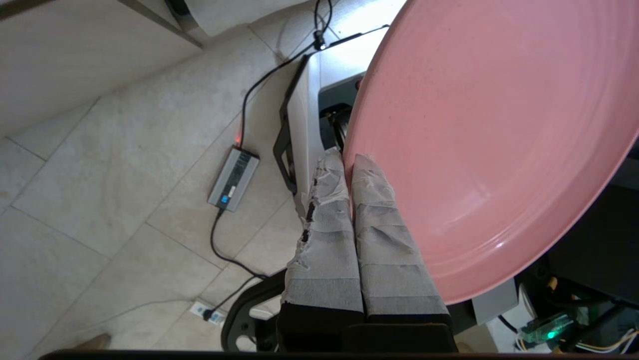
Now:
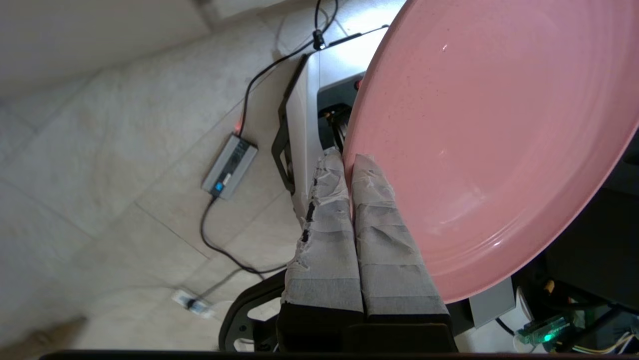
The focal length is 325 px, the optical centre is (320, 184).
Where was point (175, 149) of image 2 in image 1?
[179, 166]
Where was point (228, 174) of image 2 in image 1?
[233, 186]
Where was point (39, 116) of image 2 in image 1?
[47, 147]
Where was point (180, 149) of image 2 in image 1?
[184, 166]
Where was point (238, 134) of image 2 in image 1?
[239, 146]
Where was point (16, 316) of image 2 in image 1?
[45, 338]
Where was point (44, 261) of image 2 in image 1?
[65, 285]
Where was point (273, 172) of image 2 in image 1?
[277, 179]
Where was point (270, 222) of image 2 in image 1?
[279, 229]
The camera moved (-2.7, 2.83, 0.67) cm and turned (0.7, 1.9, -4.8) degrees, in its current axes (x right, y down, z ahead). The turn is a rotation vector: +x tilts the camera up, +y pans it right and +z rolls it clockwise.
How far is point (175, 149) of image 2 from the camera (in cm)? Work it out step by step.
In image 1: (179, 166)
Lens distortion: small
Without the rotation = (179, 166) rotated by (-0.7, -1.9, 4.8) degrees = (168, 157)
Disparity in y = 157 - 149 = 8 px, too small to triangulate
Depth by eye ≈ 105.3 cm
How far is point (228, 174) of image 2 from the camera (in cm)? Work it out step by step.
In image 1: (233, 186)
Lens distortion: small
Without the rotation = (233, 186) rotated by (-0.7, -1.9, 4.8) degrees = (221, 182)
Disparity in y = 182 - 174 = 8 px, too small to triangulate
Depth by eye ≈ 107.2 cm
